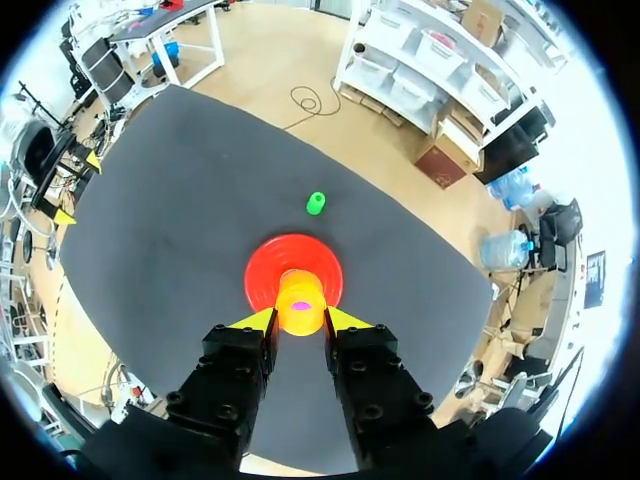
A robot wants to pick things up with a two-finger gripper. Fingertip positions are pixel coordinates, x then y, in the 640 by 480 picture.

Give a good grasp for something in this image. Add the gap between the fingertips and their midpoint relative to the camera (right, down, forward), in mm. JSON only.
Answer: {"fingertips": [[303, 200], [327, 210]], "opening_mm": 46, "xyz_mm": [13, -51, 381]}

